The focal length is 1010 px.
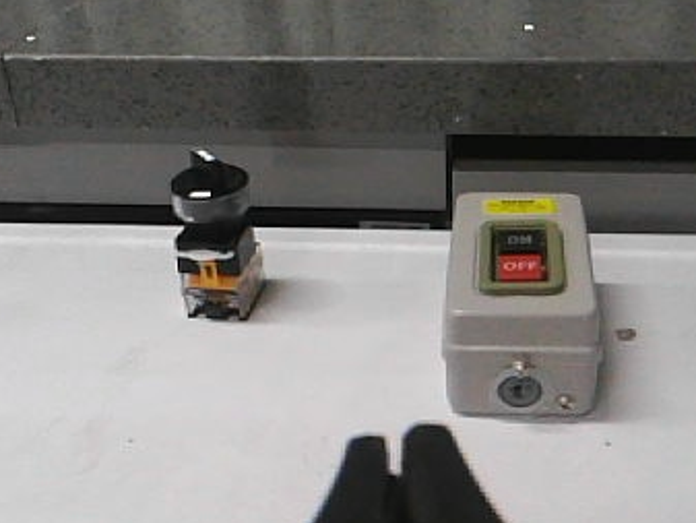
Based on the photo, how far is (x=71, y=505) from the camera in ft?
1.229

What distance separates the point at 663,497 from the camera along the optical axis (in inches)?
13.97

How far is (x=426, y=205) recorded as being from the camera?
0.541m

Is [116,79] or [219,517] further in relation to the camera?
[116,79]

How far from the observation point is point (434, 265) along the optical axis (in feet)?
1.659

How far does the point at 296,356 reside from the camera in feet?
1.460

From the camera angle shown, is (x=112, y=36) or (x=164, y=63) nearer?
(x=164, y=63)

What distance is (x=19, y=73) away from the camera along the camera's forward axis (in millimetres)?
515

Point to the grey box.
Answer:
[521, 300]

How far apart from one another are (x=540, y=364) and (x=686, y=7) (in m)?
0.257

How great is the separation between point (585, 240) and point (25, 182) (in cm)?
31.6

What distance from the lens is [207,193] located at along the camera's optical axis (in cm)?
44.4

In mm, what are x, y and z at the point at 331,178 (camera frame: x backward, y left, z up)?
(-539, 9, 44)

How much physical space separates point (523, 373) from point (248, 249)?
149mm

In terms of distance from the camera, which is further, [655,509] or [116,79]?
[116,79]

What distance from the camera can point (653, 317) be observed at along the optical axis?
45.2 cm

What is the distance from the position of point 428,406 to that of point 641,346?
3.87 inches

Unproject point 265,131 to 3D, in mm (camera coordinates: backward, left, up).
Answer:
(-511, 41, 65)
